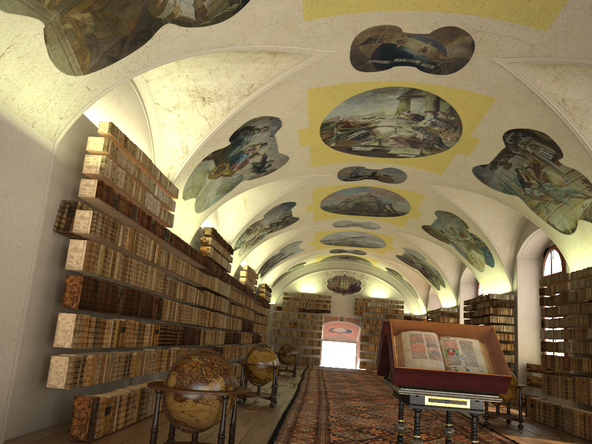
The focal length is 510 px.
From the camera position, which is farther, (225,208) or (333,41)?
(225,208)

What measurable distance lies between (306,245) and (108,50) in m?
22.8

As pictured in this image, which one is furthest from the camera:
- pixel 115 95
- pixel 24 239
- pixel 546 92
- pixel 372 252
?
pixel 372 252

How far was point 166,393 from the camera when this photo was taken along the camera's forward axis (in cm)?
607

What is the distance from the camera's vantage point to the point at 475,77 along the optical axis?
10879mm

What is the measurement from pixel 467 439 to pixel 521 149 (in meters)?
7.20

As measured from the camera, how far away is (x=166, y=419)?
376 inches

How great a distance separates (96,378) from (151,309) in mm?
2486

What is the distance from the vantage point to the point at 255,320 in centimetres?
2726

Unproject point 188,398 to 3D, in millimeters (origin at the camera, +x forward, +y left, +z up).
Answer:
(5908, 1243, -1911)

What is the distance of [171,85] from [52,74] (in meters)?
4.09

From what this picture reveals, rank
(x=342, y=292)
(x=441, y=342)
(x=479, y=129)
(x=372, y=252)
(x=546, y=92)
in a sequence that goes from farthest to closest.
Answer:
(x=342, y=292) > (x=372, y=252) > (x=479, y=129) > (x=546, y=92) > (x=441, y=342)

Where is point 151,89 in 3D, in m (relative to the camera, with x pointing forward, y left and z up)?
(10.83, 3.06, 3.02)

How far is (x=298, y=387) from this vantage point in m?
17.6

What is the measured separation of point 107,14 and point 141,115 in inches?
167

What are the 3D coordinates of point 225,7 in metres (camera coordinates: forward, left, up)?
(8.16, 1.12, 3.58)

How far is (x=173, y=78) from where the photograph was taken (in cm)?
1059

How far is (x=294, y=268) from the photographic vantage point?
119 ft

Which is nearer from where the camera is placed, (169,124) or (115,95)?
(115,95)

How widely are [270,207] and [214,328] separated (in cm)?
512

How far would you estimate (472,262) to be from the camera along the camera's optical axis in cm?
2204

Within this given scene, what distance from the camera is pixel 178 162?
473 inches

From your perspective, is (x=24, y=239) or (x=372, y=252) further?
(x=372, y=252)
